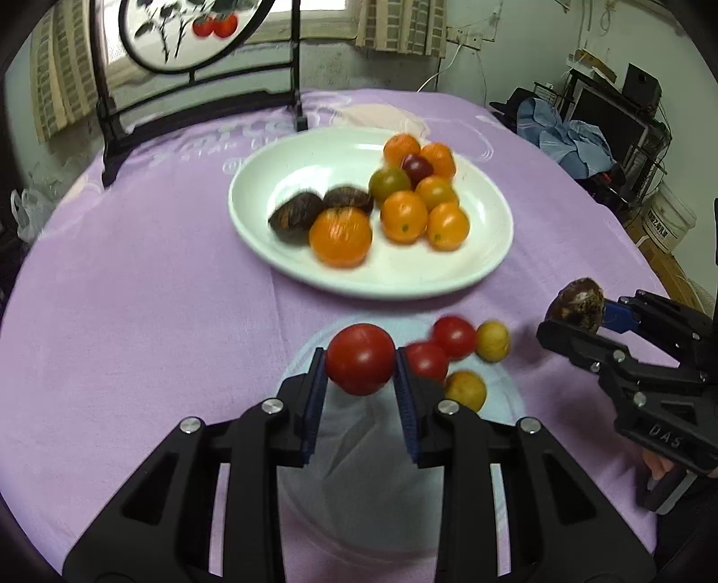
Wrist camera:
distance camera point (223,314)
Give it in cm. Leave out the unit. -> 17.1
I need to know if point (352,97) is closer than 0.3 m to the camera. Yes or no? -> no
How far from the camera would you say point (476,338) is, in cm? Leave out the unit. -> 16.0
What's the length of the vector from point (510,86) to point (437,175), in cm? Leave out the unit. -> 130.6
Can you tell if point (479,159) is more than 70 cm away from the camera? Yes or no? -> no
